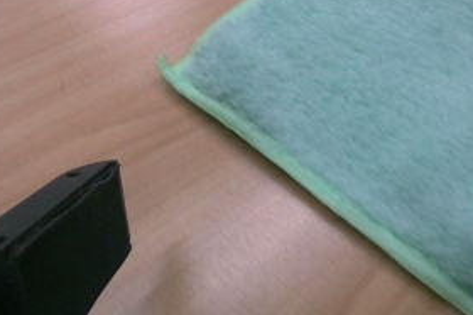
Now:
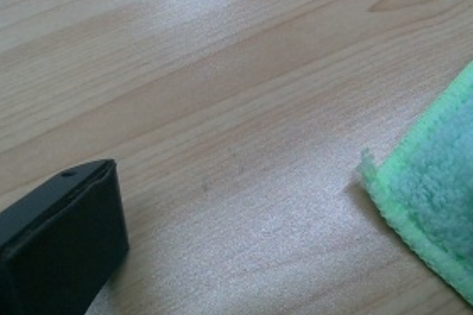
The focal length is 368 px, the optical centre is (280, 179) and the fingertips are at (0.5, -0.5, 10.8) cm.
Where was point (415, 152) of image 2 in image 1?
[204, 49]
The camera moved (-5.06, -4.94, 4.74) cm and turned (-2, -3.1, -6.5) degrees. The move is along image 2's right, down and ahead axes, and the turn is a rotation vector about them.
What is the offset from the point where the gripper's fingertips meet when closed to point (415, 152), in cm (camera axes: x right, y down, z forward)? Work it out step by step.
Match in image 1: (204, 49)
Lens distortion: small
With the camera's turn undone = (204, 49) rotated by (2, 3.1, 6.5) degrees = (240, 29)
Shift in x = 240 − 415 = -175 px
Pixels from centre = 240 − 280 = -40 px
Depth = (focal length × move right − pixels from centre × move ahead) / shift = (368 × (-5.06) − (-40) × 4.74) / (-175) = (-1862.08 − (-189.6)) / (-175) = -1672.48 / (-175) = 9.6 cm
Right of the camera = (x − centre x) × depth / focal length = (415 − 280) × 9.6 / 368 = 3.5 cm
Down from the camera = (y − centre y) × depth / focal length = (152 − 179) × 9.6 / 368 = -0.7 cm
From the fingertips = (right, down, depth) − fingertips = (3.5, -0.7, 9.6) − (0.5, -0.5, 10.8) = (3.0, -0.2, -1.2) cm
Between the fingers? maybe
